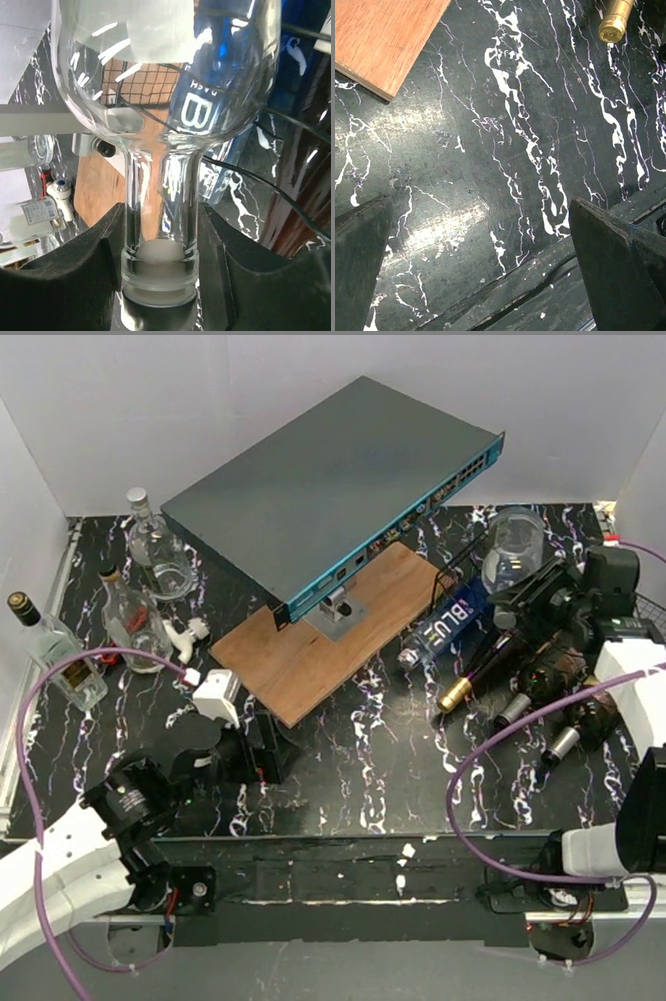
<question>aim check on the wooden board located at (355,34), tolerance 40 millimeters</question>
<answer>no</answer>
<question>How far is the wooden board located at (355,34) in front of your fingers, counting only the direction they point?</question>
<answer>140 millimeters</answer>
